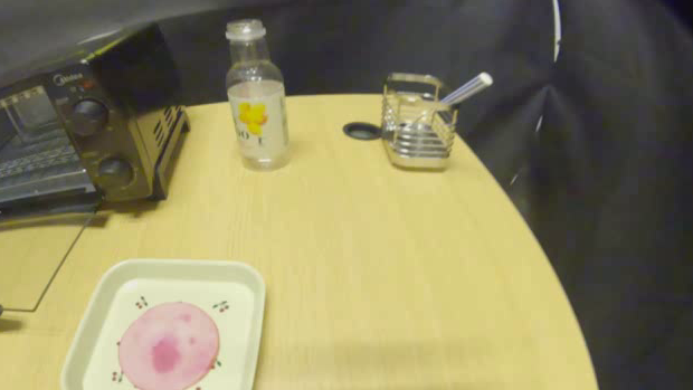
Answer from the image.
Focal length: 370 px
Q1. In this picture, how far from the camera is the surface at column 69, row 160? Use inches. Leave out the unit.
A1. 13.2

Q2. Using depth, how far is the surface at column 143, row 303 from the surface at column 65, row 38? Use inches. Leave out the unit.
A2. 23.6

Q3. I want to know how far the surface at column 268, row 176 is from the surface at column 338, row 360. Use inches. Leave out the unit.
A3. 9.4

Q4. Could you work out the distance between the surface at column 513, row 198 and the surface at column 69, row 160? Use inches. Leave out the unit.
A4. 38.3

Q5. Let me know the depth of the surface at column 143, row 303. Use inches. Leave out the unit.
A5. 9.5

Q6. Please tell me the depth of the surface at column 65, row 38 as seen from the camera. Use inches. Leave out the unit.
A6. 18.4

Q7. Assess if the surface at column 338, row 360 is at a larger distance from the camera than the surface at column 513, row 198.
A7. no

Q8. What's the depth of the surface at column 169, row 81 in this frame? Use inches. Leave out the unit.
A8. 15.9

